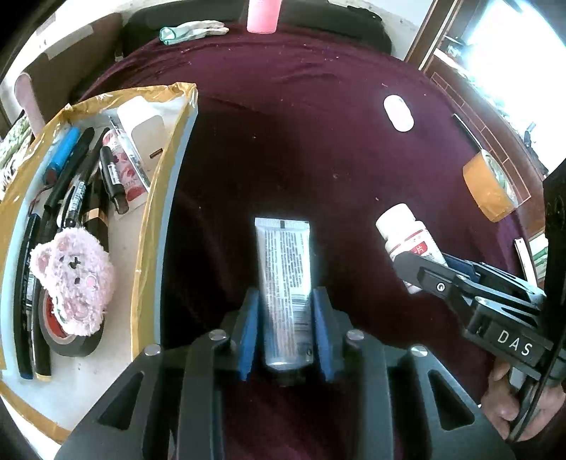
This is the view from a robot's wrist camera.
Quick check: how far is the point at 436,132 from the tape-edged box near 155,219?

41.3 centimeters

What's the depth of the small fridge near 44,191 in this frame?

I can't spot any small fridge.

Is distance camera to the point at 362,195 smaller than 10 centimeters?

no

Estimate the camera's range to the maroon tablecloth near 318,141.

19.4 centimeters

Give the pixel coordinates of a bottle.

406,237

